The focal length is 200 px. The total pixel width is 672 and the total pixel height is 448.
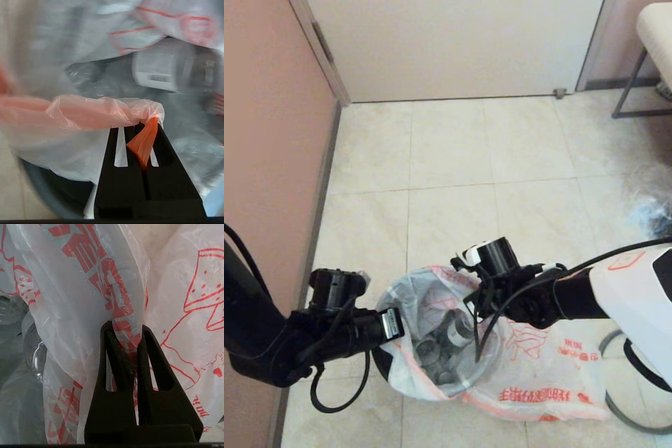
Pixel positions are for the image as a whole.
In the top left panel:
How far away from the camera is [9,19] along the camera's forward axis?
1.053 feet

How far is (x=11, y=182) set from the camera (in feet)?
1.485

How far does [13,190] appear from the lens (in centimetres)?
46.5

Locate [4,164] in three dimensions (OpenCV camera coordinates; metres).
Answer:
(-0.230, 0.112, 0.428)

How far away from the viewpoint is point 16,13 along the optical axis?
320 millimetres

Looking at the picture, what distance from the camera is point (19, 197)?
479mm

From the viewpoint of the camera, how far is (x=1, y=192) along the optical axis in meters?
0.450

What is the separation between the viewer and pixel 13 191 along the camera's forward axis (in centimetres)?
46.5

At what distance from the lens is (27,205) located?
498mm

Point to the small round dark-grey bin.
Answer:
[54,190]
